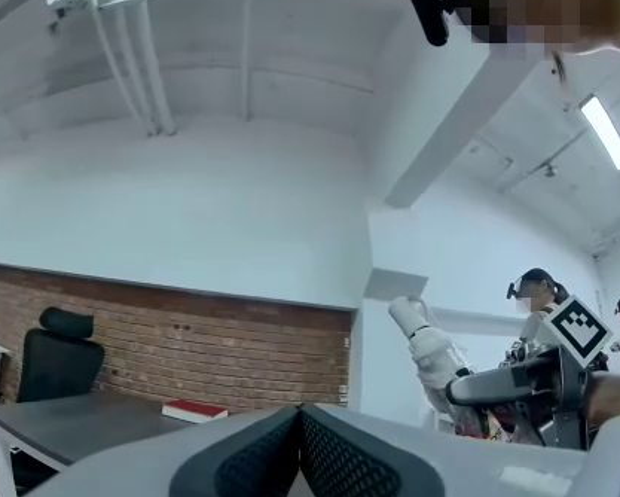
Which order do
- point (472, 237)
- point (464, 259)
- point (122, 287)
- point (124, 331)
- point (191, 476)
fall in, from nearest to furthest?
point (191, 476) < point (124, 331) < point (122, 287) < point (464, 259) < point (472, 237)

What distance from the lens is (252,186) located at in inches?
66.52

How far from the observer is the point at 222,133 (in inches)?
75.99

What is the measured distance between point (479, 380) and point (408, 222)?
1.534m

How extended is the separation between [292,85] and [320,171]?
2.692 ft

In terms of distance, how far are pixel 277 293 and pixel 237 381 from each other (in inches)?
23.96

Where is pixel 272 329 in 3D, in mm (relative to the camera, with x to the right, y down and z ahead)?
(-242, 522, 1382)

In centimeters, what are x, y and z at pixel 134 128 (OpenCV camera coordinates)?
(-169.1, -126.2, 182.0)

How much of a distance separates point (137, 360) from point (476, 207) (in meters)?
3.291

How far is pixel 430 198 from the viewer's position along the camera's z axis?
2.016m

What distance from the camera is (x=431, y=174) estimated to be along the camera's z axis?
4.379 feet

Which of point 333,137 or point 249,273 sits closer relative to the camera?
point 249,273

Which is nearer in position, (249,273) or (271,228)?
(249,273)

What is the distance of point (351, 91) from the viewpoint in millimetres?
1842

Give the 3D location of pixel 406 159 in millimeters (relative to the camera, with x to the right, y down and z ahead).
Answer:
(594, -561, 1345)

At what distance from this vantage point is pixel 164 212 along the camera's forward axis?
1466 mm

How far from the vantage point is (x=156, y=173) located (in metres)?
1.612

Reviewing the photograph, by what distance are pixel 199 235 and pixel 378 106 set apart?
1760 millimetres

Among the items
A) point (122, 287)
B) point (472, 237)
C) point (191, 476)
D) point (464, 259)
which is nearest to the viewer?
point (191, 476)

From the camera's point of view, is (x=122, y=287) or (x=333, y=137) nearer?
(x=122, y=287)

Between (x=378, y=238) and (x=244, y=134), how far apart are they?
4.951 ft

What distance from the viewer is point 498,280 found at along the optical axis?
5.816 feet

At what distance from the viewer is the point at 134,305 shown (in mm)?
1260
